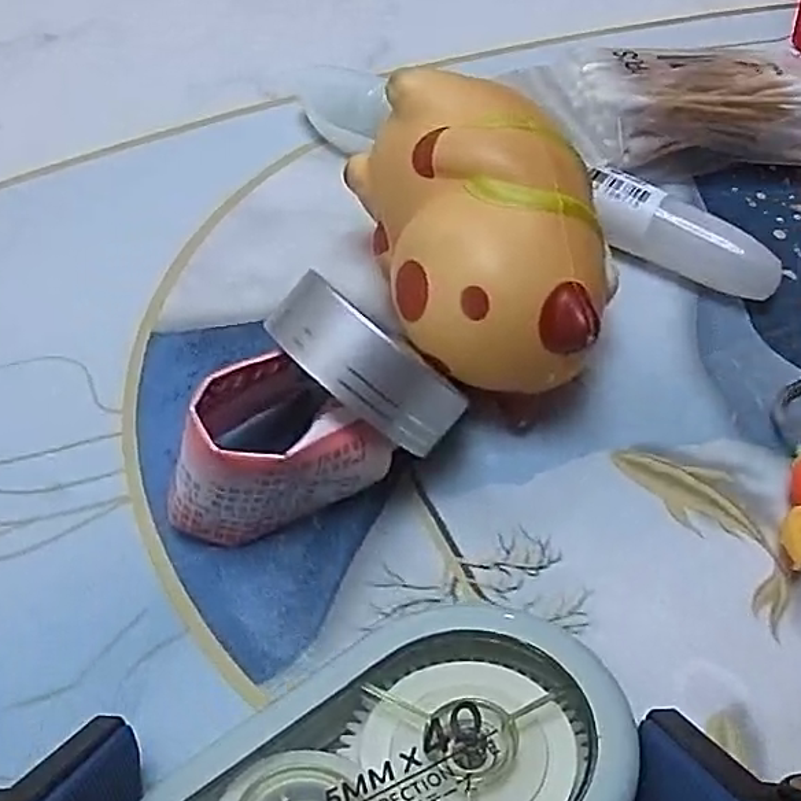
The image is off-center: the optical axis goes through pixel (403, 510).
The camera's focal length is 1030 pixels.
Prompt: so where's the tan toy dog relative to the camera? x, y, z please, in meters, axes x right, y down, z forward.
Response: 0.020, -0.044, 0.190

